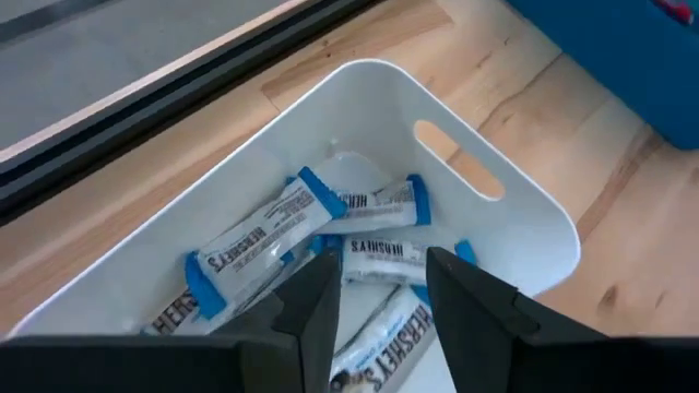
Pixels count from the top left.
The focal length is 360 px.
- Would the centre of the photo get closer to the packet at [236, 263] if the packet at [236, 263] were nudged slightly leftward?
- No
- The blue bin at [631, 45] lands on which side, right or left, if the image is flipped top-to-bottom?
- Right
